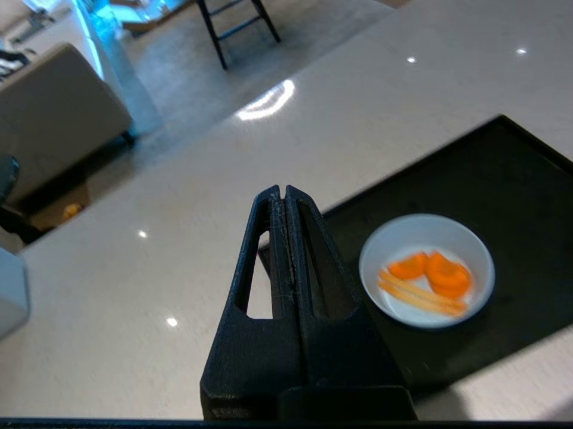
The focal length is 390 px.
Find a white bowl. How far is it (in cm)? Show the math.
Position in the image: (414, 233)
Edges: (427, 214), (427, 328)
Apparent span = 328 - 214 = 114 px
True span ≈ 12.2 cm
Distance from the camera = focal length × true span / apparent span = 390 × 12.2 / 114 = 41.7 cm
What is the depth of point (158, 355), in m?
0.503
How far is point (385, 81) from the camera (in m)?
0.636
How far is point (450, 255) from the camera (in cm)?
41.4
